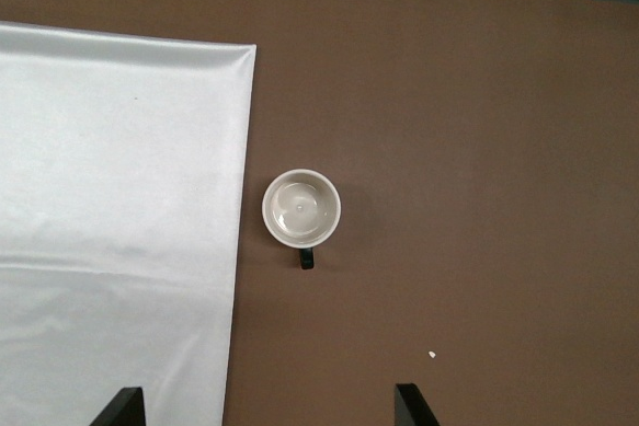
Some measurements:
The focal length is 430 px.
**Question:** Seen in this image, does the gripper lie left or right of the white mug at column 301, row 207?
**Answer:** left

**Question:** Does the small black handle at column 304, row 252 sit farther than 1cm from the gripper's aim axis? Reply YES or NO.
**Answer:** YES

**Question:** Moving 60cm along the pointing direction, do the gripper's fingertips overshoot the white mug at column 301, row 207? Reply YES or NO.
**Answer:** YES

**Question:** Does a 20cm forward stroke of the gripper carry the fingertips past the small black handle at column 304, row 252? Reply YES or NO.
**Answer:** NO

